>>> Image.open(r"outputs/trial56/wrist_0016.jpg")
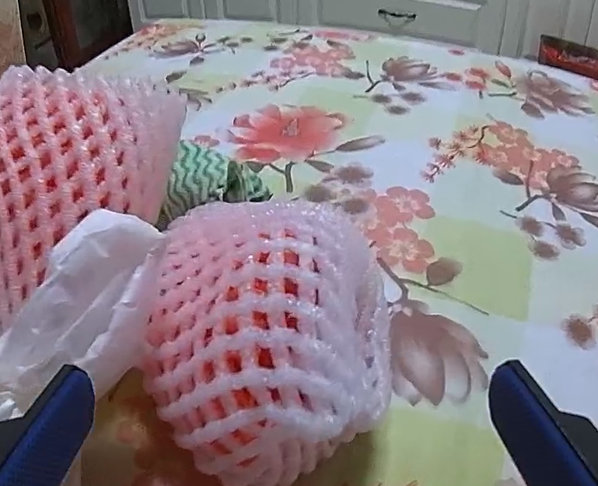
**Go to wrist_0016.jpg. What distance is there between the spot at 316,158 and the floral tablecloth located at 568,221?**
around 15.1cm

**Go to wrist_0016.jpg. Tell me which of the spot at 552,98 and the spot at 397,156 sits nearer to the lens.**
the spot at 397,156

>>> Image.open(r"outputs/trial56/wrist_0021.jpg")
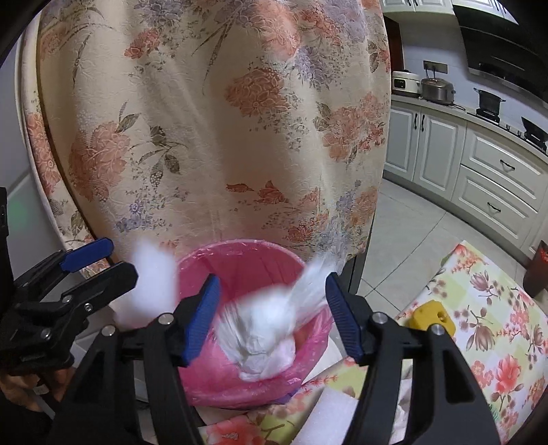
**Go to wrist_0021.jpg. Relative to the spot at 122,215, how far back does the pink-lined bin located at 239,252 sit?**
around 11.1cm

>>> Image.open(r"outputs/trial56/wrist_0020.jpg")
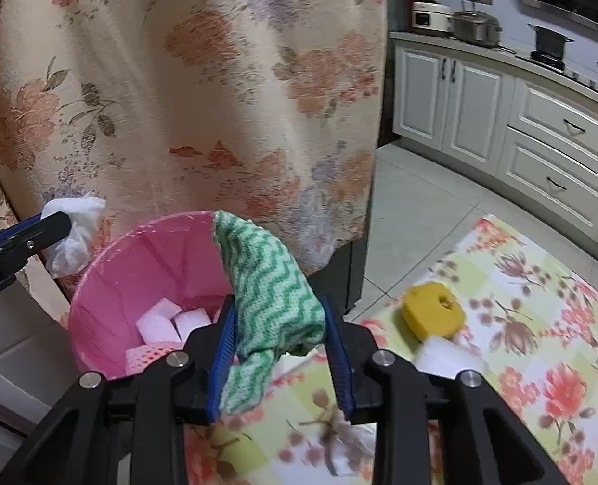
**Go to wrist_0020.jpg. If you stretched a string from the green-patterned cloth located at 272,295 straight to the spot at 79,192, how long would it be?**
around 29.8cm

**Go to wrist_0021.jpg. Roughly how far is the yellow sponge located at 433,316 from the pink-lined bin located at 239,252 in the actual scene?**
around 30.5cm

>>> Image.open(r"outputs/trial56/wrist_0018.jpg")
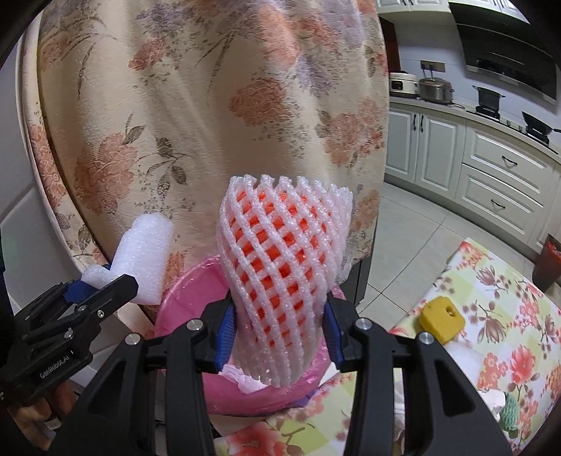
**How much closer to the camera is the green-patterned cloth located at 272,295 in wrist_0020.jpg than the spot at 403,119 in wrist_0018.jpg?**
118.8cm

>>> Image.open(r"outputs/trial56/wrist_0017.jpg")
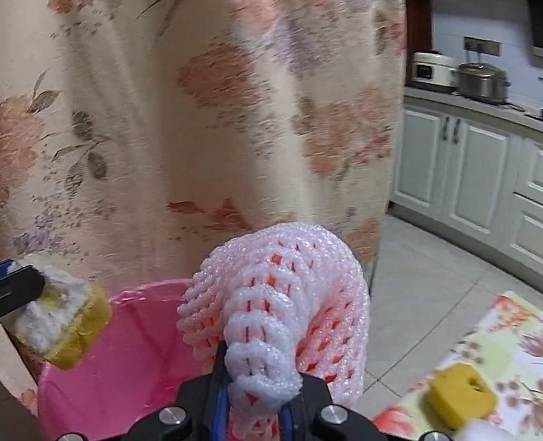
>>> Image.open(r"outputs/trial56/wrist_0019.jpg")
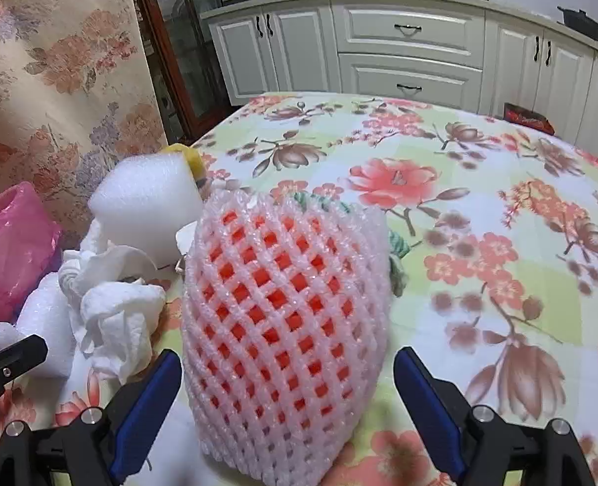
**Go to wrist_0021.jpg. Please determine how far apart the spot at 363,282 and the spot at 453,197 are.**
around 103.2cm

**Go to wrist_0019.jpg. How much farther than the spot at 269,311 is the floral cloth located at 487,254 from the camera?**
around 8.5cm

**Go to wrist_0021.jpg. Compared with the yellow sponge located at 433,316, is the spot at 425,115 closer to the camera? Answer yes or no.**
no

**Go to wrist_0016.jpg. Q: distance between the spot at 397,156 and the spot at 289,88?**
around 11.6cm

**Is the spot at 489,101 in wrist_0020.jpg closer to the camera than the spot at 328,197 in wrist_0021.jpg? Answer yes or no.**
no

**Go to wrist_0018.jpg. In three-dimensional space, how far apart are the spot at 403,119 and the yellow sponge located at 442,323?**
around 163.2cm

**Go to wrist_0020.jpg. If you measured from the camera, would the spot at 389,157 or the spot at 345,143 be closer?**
the spot at 345,143

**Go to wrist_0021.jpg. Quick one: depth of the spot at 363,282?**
around 97.7cm

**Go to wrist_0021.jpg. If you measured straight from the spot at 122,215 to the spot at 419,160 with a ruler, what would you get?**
around 178.6cm

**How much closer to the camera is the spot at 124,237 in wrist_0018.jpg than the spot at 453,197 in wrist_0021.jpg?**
98.0cm

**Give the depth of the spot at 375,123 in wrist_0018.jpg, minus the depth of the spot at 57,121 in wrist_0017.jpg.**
15.8cm

